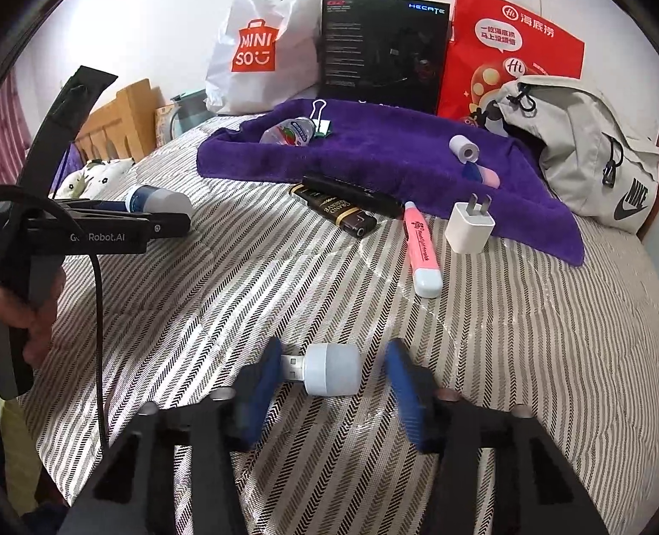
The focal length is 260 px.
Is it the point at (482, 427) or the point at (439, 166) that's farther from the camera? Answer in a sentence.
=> Of the point at (482, 427) and the point at (439, 166), the more remote from the camera is the point at (439, 166).
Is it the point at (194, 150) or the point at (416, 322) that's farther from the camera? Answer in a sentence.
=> Of the point at (194, 150) and the point at (416, 322), the more remote from the camera is the point at (194, 150).
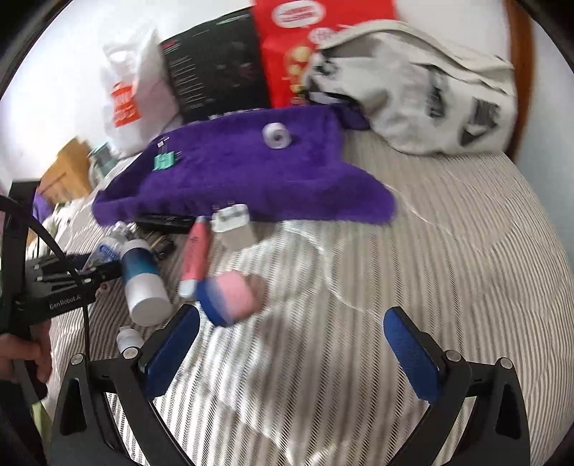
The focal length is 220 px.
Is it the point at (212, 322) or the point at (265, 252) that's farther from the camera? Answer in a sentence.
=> Of the point at (212, 322) and the point at (265, 252), the more remote from the camera is the point at (265, 252).
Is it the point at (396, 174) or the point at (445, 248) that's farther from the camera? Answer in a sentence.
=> Of the point at (396, 174) and the point at (445, 248), the more remote from the camera is the point at (396, 174).
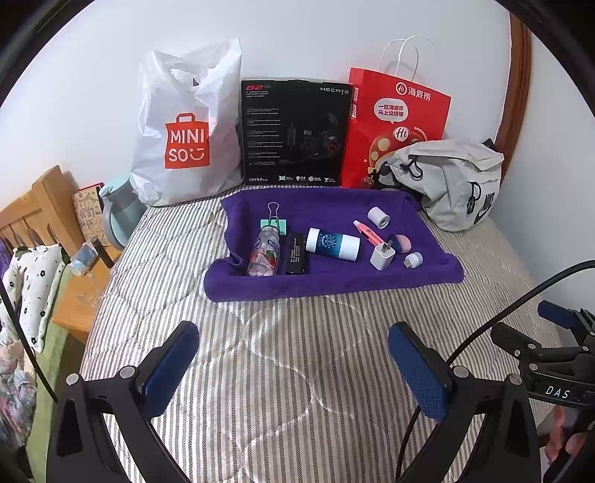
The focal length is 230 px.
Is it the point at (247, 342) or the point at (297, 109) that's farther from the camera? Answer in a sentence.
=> Of the point at (247, 342) and the point at (297, 109), the more remote from the camera is the point at (297, 109).
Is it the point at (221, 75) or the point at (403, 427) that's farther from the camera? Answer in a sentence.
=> Of the point at (221, 75) and the point at (403, 427), the more remote from the camera is the point at (221, 75).
